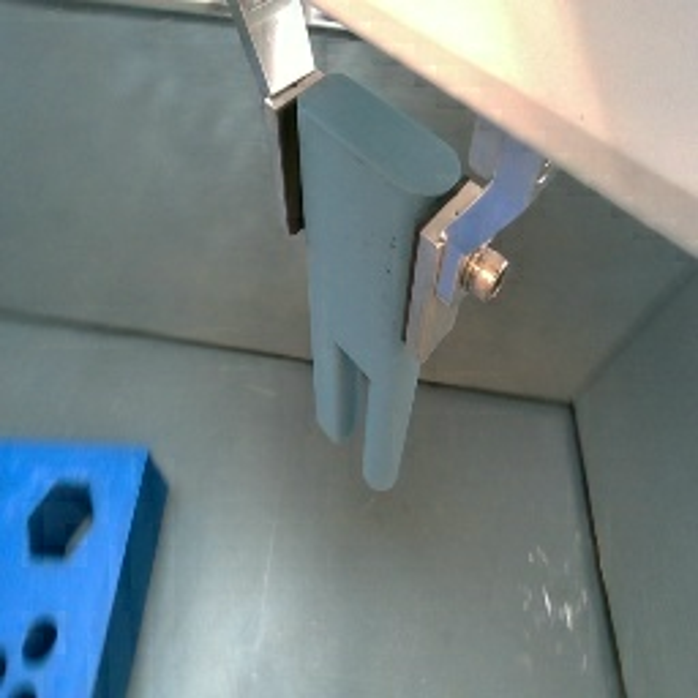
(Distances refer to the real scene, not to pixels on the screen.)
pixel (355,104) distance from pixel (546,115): 6.7 cm
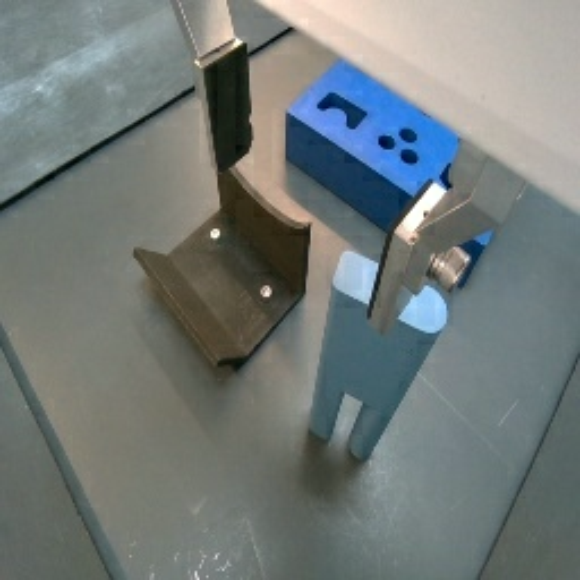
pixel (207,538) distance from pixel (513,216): 39.8 cm
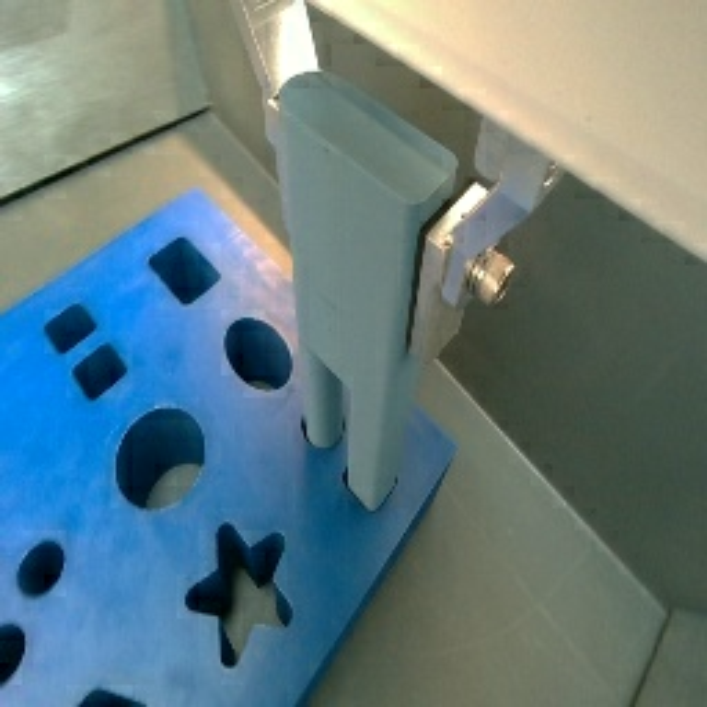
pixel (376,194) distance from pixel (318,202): 2.3 cm
